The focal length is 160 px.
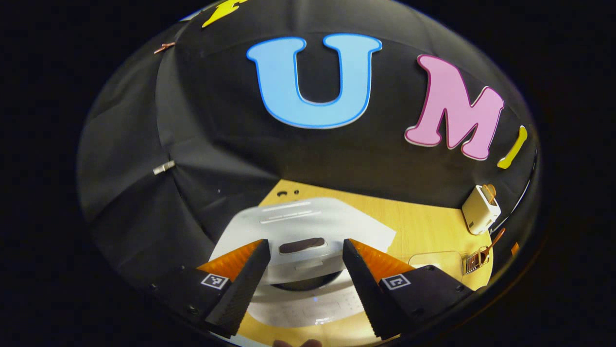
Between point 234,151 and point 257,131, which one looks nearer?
point 257,131

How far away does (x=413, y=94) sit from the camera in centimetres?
26.6

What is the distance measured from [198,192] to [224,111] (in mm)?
475

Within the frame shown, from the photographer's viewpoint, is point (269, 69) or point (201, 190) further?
point (201, 190)

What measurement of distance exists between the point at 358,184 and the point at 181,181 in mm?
786

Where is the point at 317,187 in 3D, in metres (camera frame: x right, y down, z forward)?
(0.044, 0.070, 0.688)

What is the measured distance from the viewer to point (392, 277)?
63 millimetres

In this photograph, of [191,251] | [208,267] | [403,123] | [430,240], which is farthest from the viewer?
[191,251]

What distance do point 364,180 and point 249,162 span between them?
0.473 metres

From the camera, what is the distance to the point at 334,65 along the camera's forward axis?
279 millimetres

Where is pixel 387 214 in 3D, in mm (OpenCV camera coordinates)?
(316, 179, 539)

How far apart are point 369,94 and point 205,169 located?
73.1 centimetres

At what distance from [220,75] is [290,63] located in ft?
0.813

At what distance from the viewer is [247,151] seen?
1.894 feet

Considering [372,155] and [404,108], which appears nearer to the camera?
[404,108]

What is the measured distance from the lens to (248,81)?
0.354 m

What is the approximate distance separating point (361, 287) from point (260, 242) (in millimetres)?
107

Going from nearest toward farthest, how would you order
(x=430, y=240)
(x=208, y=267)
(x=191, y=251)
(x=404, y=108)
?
(x=208, y=267), (x=404, y=108), (x=430, y=240), (x=191, y=251)

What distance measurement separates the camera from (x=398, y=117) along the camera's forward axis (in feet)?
1.084

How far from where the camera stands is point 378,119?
353 mm

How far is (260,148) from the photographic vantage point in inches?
21.49

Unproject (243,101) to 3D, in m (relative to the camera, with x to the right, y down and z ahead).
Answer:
(-0.200, -0.256, 0.410)

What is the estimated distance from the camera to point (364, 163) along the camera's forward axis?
0.477 metres
